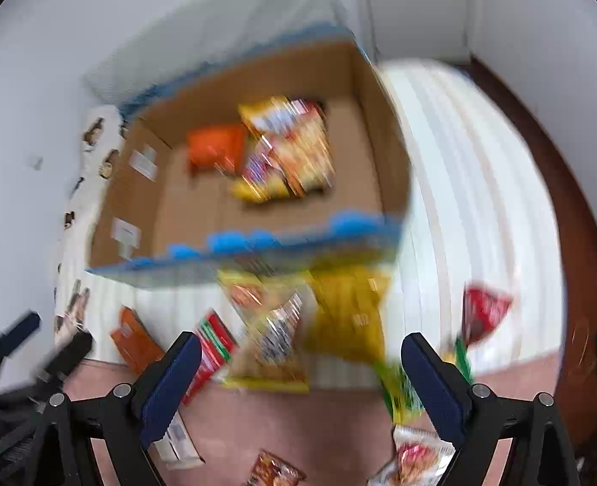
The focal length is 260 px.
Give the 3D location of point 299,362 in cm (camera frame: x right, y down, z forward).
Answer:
(0.1, 11.5, 23.7)

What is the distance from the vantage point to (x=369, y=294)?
232 millimetres

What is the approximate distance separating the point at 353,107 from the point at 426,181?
146mm

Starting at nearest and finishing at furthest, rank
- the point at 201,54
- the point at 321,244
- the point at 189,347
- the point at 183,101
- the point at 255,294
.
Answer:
the point at 189,347, the point at 321,244, the point at 255,294, the point at 183,101, the point at 201,54

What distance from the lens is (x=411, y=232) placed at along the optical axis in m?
0.248

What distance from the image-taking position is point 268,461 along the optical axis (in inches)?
8.56

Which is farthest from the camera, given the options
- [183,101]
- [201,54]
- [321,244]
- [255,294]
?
[201,54]

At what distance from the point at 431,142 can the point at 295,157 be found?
0.530 ft

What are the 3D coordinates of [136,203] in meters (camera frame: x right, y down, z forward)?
(-0.205, -0.054, 0.289)

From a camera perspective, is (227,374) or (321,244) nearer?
(321,244)

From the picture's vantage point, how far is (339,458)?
0.648 feet

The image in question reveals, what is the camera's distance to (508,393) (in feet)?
0.579

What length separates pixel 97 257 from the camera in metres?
0.224

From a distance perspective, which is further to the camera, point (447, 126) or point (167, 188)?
point (167, 188)

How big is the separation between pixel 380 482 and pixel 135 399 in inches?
10.45

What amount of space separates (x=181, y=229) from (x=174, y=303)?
0.314 ft

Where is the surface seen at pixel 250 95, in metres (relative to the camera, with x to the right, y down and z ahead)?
(-0.065, -0.204, 0.322)

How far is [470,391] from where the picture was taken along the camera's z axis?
0.203 feet

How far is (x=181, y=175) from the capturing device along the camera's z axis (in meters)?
0.358

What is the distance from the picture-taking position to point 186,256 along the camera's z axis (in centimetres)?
20.3

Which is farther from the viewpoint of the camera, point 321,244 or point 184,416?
point 184,416

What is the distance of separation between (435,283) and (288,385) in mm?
175

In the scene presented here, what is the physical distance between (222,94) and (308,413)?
1.311 ft
